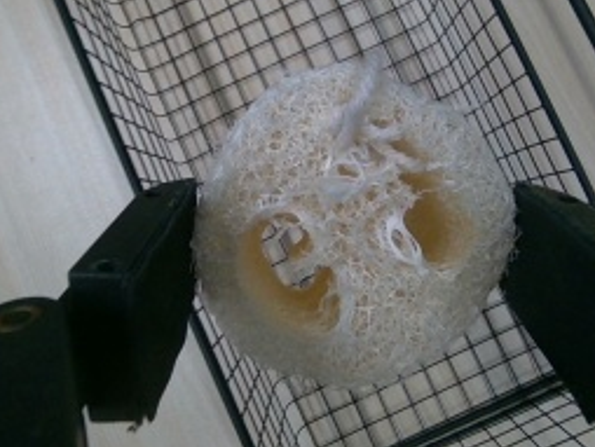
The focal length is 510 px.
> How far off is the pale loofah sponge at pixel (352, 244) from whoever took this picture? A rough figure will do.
3 inches, roughly.
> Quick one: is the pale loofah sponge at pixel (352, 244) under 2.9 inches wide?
yes
